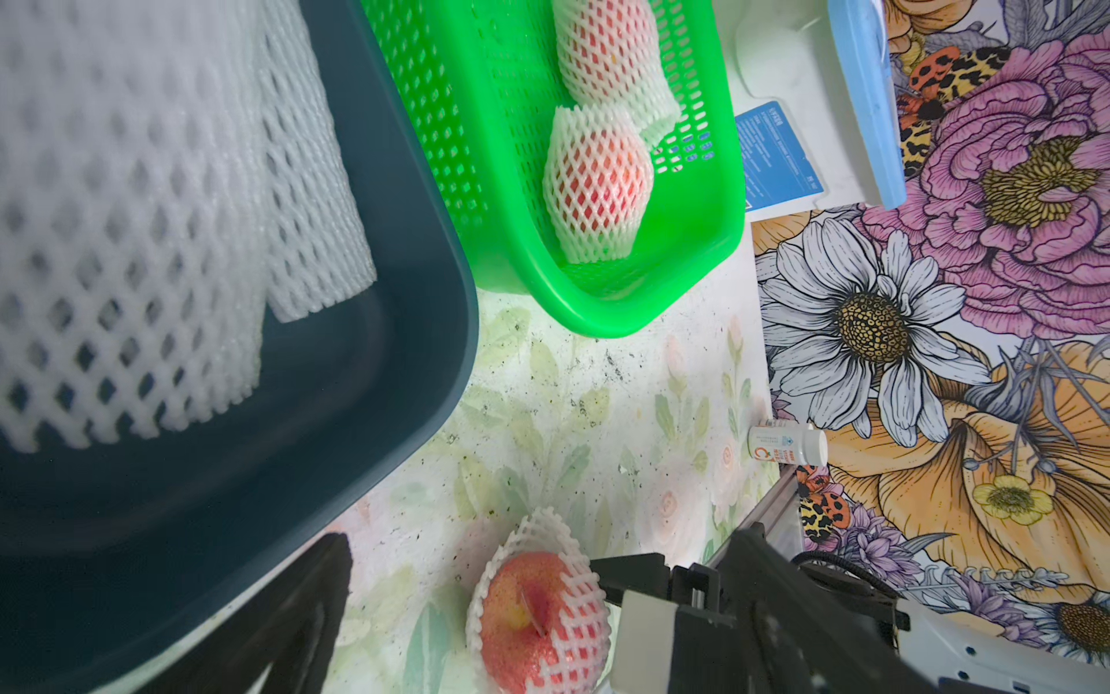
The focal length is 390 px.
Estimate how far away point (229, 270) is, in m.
0.103
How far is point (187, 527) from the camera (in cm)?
12.8
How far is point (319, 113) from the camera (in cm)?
14.1
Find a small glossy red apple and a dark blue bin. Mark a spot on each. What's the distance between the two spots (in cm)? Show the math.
Small glossy red apple: pixel (526, 601), depth ≈ 18.2 cm
Dark blue bin: pixel (140, 528), depth ≈ 13.0 cm
Difference across the image ≈ 13.8 cm
Depth difference = 18.2 − 13.0 = 5.2 cm
Distance = √(difference across the image² + depth difference²) = √(13.8² + 5.2²) = 14.7 cm
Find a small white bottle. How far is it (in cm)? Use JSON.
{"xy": [784, 442], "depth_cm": 49.8}
